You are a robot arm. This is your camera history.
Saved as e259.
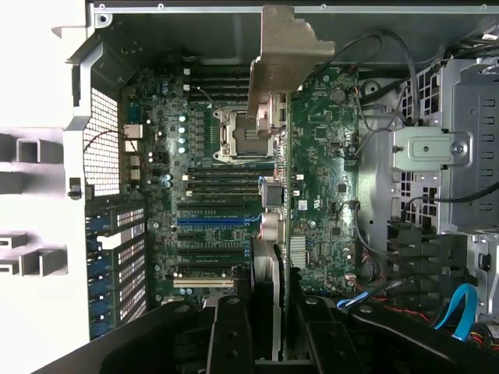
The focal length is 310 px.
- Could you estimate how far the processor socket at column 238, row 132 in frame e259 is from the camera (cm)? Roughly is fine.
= 41
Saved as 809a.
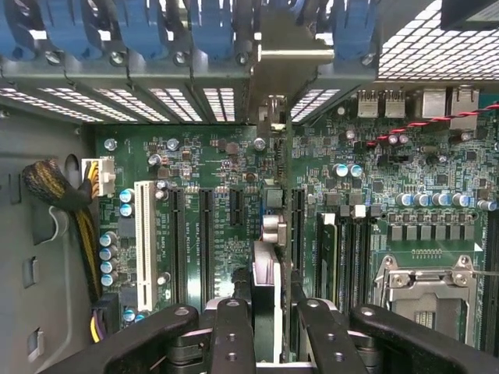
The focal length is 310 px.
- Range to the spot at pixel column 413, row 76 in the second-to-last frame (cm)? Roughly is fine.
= 33
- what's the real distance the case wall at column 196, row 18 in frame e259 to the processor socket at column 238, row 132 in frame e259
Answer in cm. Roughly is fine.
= 16
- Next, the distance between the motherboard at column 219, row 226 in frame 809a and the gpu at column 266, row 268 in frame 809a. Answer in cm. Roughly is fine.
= 9
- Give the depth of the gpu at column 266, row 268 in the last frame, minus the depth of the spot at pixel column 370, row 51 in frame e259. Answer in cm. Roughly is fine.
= -23
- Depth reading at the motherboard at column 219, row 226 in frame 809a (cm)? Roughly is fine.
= 21
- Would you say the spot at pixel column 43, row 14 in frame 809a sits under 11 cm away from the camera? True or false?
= true
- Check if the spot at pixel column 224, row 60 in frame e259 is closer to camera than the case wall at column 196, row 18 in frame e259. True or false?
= false
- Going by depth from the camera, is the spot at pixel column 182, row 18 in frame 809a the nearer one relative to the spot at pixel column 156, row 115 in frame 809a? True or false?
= true
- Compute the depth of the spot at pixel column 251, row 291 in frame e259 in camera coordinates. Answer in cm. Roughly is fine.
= 12
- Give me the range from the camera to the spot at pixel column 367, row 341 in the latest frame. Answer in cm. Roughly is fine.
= 10
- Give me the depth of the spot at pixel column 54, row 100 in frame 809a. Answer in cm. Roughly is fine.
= 13
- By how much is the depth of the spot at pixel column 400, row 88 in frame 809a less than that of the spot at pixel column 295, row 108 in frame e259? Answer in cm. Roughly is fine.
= 23
